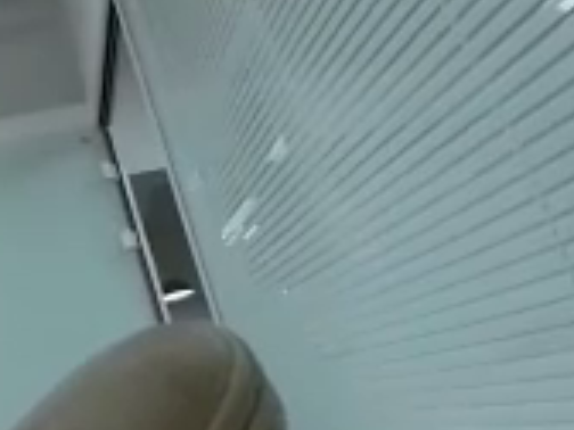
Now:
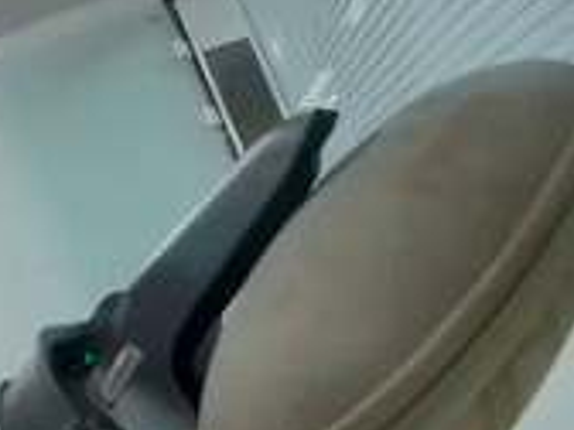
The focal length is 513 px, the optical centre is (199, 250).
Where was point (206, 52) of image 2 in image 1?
[132, 177]
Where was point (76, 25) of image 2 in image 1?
[14, 132]
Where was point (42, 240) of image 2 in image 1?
out of view
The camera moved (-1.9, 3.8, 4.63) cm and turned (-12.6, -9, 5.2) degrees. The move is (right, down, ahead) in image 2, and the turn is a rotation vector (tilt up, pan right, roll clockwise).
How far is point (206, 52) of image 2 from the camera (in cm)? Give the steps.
Same point in image 1: (132, 177)
Lens distortion: too large to triangulate
Depth ≈ 223.4 cm
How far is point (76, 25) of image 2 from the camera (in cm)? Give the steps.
Same point in image 1: (14, 132)
Lens distortion: too large to triangulate
Depth ≈ 229.5 cm
